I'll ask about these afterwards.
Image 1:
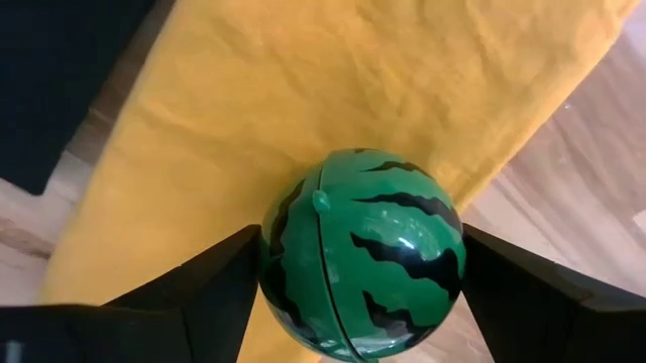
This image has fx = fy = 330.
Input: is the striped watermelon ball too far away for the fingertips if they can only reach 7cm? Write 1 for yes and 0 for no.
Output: 0
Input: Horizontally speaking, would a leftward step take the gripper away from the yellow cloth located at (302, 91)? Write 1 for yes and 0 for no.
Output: 0
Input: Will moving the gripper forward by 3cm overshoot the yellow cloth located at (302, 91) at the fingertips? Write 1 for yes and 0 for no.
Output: 1
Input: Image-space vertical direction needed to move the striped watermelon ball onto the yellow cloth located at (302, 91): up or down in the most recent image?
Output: up
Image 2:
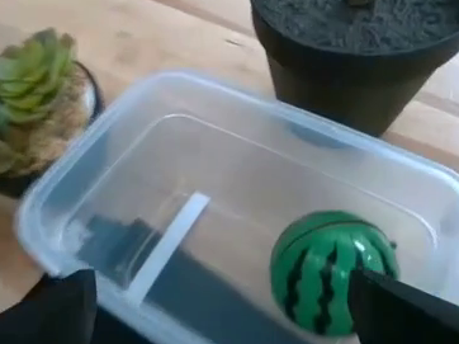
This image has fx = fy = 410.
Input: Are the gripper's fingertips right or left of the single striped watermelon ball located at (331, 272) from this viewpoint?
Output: left
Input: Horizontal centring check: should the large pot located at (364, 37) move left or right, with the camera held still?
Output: left
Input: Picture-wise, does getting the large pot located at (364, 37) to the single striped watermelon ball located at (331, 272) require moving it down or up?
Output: down
